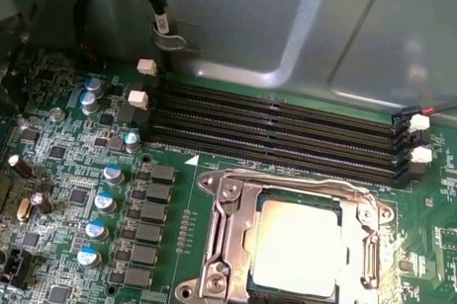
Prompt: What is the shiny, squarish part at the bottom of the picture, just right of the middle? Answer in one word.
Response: Processor

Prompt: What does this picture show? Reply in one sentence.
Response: It shows a green computer motherboard in a metal case, with a processor in its socket below a row of long black memory slots.

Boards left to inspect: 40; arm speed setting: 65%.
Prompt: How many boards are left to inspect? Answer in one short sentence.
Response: There are 40 boards left to inspect.

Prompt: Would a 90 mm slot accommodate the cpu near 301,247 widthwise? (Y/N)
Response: Y

